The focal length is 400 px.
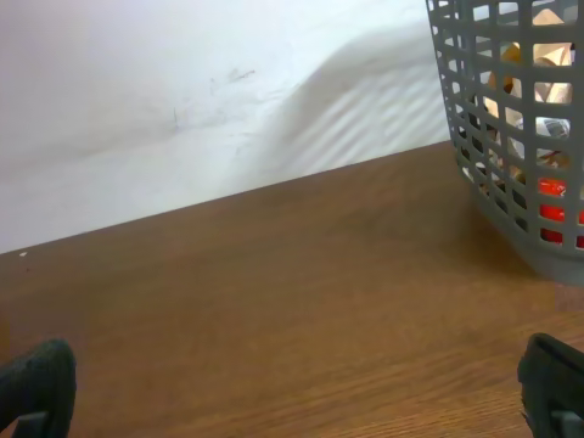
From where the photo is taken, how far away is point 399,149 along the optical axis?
2.028 feet

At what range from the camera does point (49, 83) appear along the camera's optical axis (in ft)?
1.830

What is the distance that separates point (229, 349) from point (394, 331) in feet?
0.472

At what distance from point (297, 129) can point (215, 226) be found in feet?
0.621

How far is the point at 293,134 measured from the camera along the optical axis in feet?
1.974

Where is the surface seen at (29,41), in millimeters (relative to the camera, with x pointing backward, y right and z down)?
(-535, -338, -229)

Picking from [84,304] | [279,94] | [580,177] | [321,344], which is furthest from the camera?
[279,94]

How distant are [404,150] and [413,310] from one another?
35.3 centimetres

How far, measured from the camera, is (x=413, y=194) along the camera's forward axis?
496mm

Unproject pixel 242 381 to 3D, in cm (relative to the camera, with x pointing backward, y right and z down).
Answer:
(-31.7, -3.9, 12.9)

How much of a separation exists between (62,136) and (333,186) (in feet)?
1.302

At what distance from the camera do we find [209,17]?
526 millimetres

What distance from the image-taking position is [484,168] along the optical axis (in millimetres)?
362

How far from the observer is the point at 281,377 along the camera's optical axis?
0.308m

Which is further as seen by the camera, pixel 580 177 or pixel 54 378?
pixel 580 177

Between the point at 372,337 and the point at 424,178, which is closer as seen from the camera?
the point at 372,337

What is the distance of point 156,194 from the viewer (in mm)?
636

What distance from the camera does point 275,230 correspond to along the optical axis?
0.506 metres

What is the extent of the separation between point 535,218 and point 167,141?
0.496 meters

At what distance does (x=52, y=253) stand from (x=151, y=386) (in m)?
0.380

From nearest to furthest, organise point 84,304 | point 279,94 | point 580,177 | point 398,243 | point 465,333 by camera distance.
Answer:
point 580,177
point 465,333
point 398,243
point 84,304
point 279,94

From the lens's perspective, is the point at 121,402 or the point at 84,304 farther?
the point at 84,304

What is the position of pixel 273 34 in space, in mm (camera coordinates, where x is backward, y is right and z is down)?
(-538, -25, -250)
